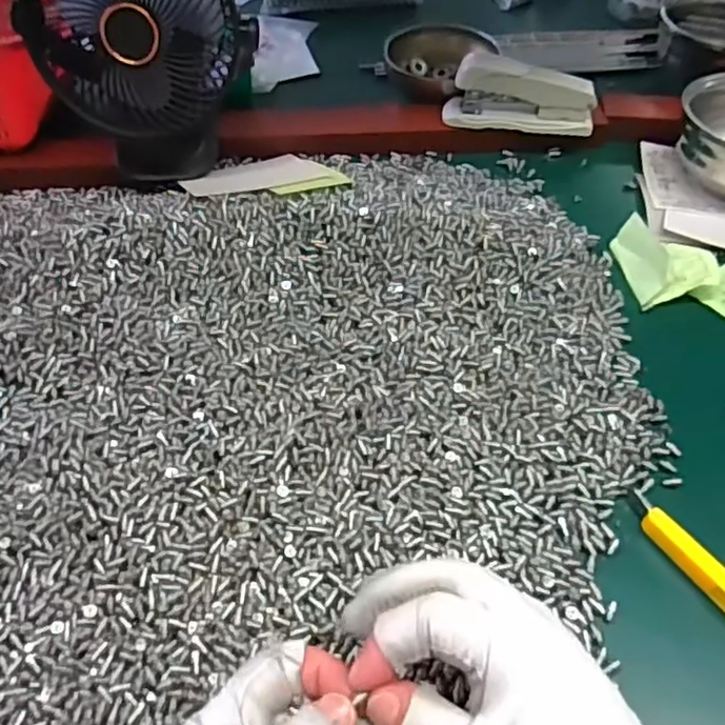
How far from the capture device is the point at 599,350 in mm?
453

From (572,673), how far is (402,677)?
6.1cm

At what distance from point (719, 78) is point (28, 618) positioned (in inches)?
24.03

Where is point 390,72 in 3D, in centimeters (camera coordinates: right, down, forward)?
(2.7, -27.8, 62.9)

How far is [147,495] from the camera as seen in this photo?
365mm

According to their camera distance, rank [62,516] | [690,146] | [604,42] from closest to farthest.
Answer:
1. [62,516]
2. [690,146]
3. [604,42]

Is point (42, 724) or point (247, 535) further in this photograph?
point (247, 535)

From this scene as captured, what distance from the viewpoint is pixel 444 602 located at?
25.9 centimetres

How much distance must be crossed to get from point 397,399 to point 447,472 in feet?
0.183

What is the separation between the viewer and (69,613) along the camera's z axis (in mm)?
329

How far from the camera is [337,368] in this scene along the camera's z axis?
436 mm

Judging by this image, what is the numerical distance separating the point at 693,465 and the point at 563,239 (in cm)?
19.4

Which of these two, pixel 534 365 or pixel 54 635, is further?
pixel 534 365

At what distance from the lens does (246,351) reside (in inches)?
17.23

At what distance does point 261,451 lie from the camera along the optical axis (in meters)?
0.383

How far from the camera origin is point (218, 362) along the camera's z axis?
424 millimetres

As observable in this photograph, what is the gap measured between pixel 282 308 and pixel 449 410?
0.456ft

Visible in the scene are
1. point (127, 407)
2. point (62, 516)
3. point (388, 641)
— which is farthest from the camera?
point (127, 407)

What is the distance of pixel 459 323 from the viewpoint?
1.515ft

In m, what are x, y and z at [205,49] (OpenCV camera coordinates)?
(-0.123, -0.246, 0.507)

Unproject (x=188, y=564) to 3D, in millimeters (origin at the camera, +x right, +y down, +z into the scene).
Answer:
(-90, 104, 343)

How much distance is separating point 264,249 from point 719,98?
39.0 cm

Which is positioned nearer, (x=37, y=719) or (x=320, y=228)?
(x=37, y=719)
